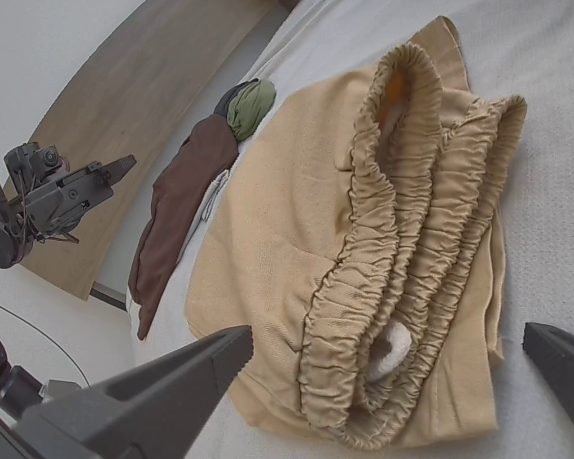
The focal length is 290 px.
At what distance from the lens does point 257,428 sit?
16.8 centimetres

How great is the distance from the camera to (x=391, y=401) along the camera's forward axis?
0.094 m

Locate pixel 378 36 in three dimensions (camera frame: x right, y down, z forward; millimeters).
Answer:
(88, -208, 262)

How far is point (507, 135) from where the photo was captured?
0.088 m

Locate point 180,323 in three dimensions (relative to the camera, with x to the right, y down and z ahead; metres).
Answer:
(-0.128, 0.111, 0.355)

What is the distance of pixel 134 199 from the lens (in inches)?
37.48

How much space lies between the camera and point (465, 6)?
0.161m

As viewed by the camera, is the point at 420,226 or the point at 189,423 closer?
the point at 189,423

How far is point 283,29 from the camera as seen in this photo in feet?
3.087

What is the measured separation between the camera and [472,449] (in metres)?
0.071

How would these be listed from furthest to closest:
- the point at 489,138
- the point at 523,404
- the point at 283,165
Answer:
the point at 283,165 > the point at 489,138 > the point at 523,404

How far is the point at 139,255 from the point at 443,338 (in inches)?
24.68

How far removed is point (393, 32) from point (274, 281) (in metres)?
0.262

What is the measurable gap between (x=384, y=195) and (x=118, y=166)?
350 millimetres

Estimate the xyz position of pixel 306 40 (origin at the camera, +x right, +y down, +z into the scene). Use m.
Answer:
(0.019, -0.386, 0.539)

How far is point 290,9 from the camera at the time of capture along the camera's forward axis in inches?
44.84

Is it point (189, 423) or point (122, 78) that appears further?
point (122, 78)

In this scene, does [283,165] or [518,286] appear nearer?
[518,286]

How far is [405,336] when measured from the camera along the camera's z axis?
0.093m

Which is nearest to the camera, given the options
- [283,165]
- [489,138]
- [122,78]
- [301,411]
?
[489,138]

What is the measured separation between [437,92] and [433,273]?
0.240 ft

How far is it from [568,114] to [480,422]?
0.121 meters
